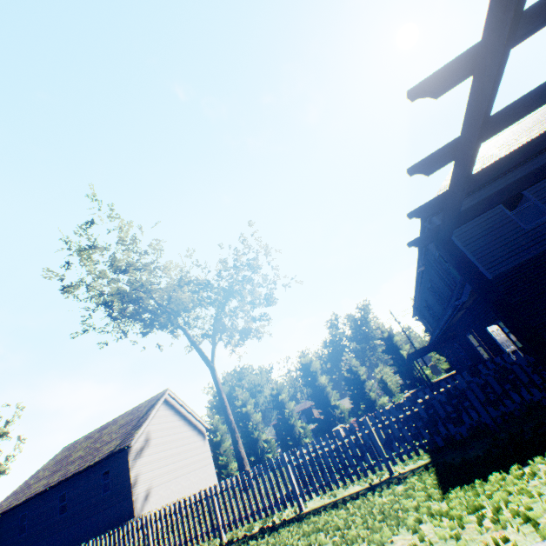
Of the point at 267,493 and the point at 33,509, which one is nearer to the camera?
the point at 267,493

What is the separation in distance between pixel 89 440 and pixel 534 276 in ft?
125

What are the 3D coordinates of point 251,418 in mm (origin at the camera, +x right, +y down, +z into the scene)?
(-3033, 20652, 39287)

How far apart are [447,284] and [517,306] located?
17.1 feet

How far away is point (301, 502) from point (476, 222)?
1158cm

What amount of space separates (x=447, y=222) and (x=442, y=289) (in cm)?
1496

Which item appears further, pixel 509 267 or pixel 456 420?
pixel 509 267

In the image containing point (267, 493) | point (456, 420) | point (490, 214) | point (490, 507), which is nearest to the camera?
point (490, 507)

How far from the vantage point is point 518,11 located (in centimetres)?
136

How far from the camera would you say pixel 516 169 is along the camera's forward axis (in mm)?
11100

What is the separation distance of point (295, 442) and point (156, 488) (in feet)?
57.0

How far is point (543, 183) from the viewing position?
34.6 ft

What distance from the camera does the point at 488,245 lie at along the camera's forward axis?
1060 cm

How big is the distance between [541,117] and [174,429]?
3577 cm

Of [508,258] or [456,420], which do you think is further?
[508,258]

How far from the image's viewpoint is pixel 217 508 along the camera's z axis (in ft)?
27.6

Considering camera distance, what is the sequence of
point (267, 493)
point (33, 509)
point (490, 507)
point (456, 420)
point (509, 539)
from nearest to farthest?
1. point (509, 539)
2. point (490, 507)
3. point (456, 420)
4. point (267, 493)
5. point (33, 509)

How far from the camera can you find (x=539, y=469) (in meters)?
3.89

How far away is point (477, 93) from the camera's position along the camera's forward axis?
5.94 feet

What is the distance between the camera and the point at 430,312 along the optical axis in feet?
71.9

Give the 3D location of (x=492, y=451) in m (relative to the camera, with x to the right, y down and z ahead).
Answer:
(4.28, 3.50, 5.42)

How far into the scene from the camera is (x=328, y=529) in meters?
5.23

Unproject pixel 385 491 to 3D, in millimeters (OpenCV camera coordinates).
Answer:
(2383, 4639, 5876)
